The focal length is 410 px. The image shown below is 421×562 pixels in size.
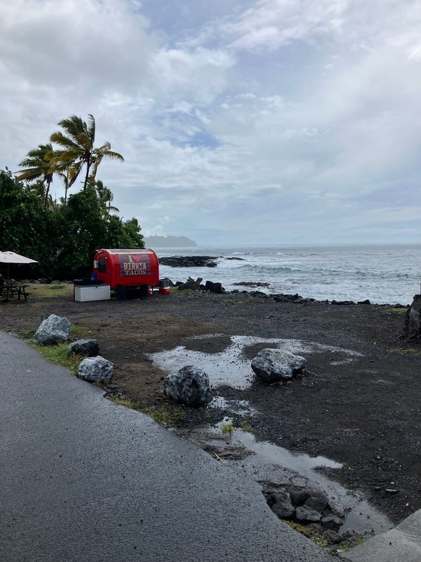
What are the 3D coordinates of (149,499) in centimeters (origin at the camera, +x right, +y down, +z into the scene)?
(-55, 197, 373)

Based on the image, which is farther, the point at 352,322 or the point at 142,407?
the point at 352,322

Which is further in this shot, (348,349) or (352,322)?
(352,322)

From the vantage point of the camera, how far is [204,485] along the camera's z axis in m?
3.96

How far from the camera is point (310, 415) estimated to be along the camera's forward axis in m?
5.80

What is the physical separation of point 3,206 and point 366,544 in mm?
27149

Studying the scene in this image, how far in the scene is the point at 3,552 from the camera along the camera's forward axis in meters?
3.05

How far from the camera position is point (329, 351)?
961 cm

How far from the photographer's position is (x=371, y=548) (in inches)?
125

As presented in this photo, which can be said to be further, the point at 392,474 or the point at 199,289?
the point at 199,289

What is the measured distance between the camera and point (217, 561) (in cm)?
300

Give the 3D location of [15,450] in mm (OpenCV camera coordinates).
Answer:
(-2165, 1880, 4594)

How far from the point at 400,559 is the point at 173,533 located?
5.61 ft

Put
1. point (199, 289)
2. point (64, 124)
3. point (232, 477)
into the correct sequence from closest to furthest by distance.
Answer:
point (232, 477) < point (199, 289) < point (64, 124)

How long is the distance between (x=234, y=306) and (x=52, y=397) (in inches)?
502

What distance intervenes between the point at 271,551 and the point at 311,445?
195 centimetres

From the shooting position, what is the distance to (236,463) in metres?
4.45

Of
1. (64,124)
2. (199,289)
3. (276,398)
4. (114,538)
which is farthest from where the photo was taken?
(64,124)

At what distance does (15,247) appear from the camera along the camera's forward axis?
81.9 ft

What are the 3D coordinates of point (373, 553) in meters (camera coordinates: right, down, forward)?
(1.23, 2.06, 3.12)

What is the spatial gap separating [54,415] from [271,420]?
115 inches

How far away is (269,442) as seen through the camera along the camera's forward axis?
4.99m

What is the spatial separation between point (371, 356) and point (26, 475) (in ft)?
24.9
